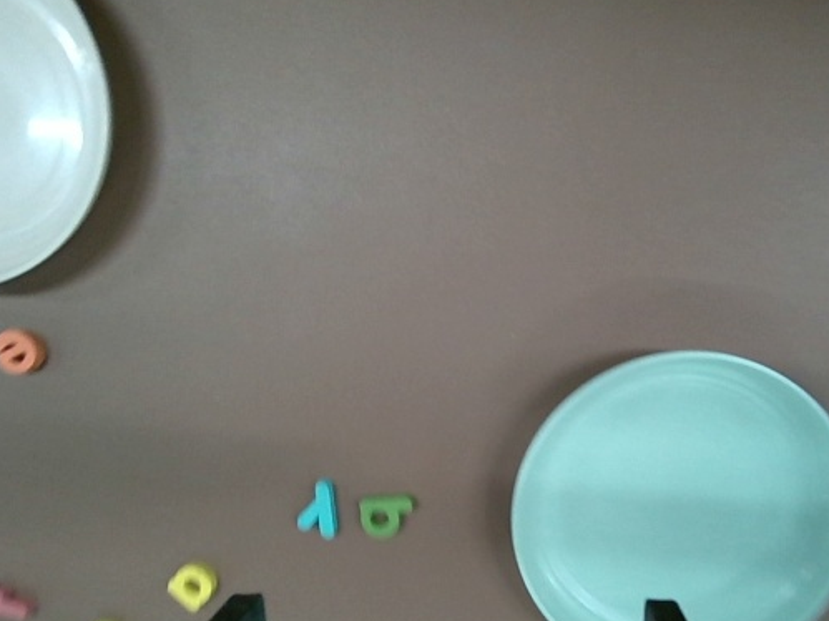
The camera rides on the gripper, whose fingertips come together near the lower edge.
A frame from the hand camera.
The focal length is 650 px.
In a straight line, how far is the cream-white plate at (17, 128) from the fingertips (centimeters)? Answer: 37.9
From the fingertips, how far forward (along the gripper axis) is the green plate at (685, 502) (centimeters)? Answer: 22.0
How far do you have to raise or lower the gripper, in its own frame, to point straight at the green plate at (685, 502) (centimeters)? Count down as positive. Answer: 4.0
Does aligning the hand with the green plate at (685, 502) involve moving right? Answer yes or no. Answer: yes
